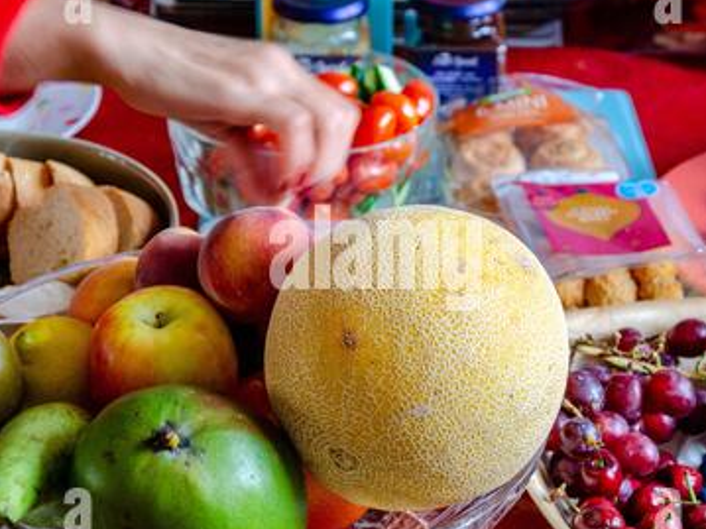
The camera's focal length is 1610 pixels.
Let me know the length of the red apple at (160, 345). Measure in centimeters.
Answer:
about 7.0 cm
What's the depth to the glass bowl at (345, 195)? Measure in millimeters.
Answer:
about 1205 mm
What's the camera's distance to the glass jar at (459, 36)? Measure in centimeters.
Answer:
about 141.0 cm
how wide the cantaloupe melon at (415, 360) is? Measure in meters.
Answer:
about 0.144 m
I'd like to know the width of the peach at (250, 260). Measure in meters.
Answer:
about 0.060 m
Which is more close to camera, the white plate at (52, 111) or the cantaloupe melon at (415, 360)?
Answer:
the cantaloupe melon
